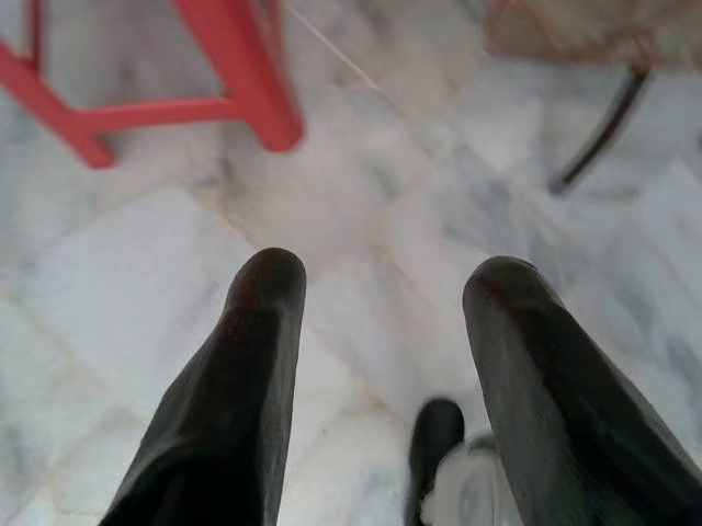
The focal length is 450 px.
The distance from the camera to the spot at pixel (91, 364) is 638 mm.
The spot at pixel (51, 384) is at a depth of 634 mm.
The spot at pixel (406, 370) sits 629 mm from the camera.
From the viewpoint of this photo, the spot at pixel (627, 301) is 649 mm away.
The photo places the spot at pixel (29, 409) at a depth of 630 mm.
